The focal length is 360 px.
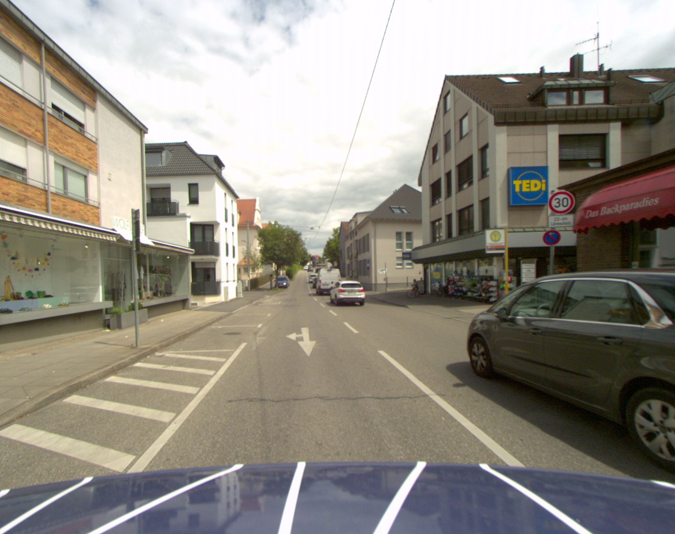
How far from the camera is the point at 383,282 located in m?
41.1

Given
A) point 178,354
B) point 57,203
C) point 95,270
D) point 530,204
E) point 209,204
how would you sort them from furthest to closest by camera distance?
1. point 209,204
2. point 530,204
3. point 57,203
4. point 95,270
5. point 178,354

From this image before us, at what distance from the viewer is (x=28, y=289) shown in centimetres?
901

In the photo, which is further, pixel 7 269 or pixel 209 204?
pixel 209 204

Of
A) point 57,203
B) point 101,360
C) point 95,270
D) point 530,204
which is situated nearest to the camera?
point 101,360

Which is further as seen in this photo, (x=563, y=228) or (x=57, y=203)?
(x=57, y=203)

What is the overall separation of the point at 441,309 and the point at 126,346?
15.9 m

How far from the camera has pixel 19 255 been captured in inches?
346

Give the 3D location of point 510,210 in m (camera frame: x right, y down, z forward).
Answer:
(9.10, -2.96, 20.28)

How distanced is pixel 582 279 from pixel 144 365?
467 inches

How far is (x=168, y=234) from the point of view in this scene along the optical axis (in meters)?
25.0

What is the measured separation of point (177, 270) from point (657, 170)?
18.6 meters

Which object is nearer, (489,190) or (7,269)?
(7,269)

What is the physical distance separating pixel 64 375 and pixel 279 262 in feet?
126

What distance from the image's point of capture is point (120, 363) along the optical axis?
265 inches

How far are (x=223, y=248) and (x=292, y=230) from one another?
1717 cm

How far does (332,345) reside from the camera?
30.8ft

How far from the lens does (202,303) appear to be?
83.2ft

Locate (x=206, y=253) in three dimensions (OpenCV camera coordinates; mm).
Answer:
(-9723, -970, 25357)

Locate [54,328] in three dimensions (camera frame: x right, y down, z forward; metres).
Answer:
(-7.54, 1.63, 8.64)

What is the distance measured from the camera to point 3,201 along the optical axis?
31.9 ft

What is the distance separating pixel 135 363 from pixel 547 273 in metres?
20.5

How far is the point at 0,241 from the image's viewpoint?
7.84 metres
